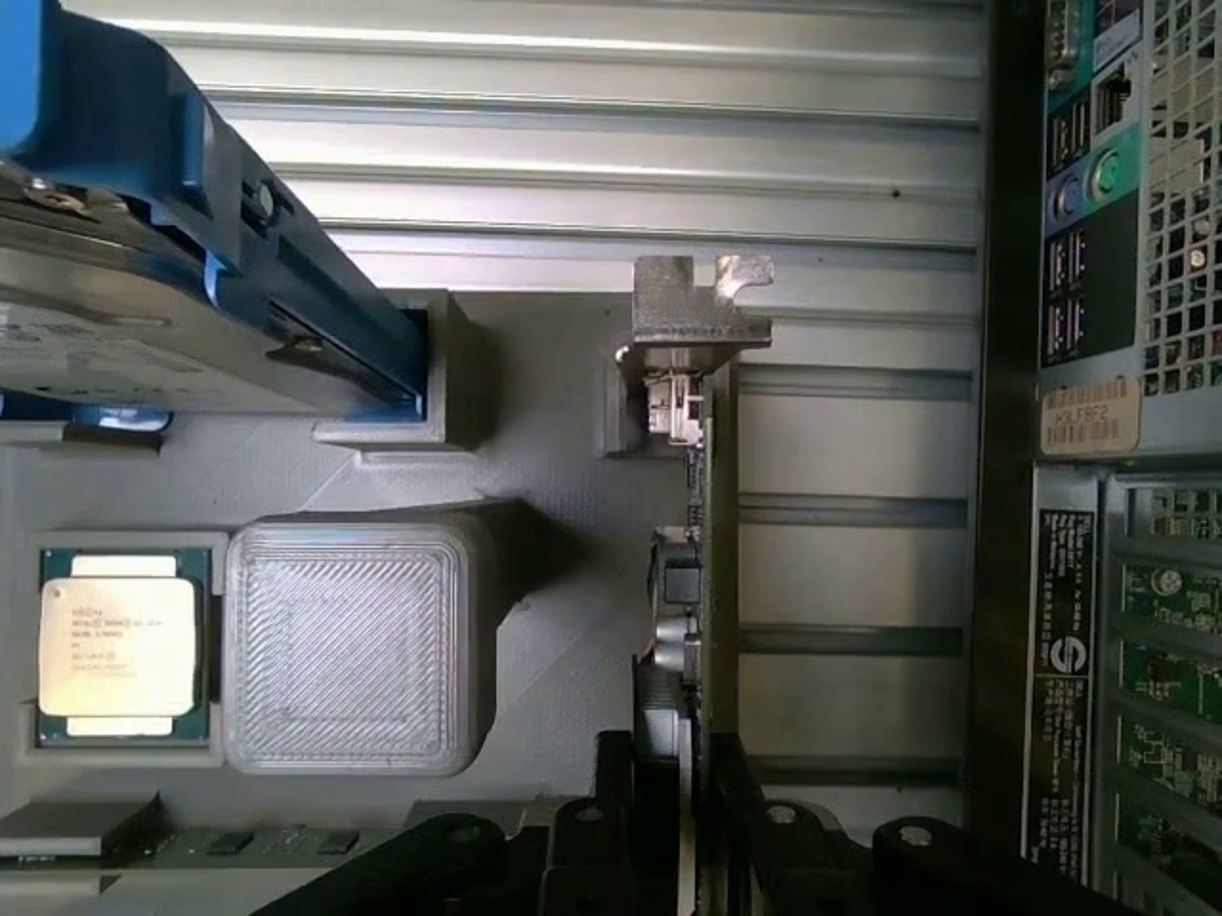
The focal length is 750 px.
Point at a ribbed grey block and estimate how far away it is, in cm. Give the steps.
Pixel: (350, 647)
Edges: (365, 773), (368, 511)
Size in the image = √((368 - 365)² + (773 - 511)²) = 262 px
Real size ≈ 2.8 cm
Depth = focal length · real size / size in the image = 750 · 2.8 / 262 = 8.0 cm
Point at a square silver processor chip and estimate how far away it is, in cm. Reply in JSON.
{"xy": [115, 640], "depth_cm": 20.3}
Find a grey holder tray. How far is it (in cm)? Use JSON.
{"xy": [547, 479], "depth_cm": 22.3}
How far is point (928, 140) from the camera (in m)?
0.234
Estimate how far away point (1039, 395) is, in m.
0.210
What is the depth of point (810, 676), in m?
0.228
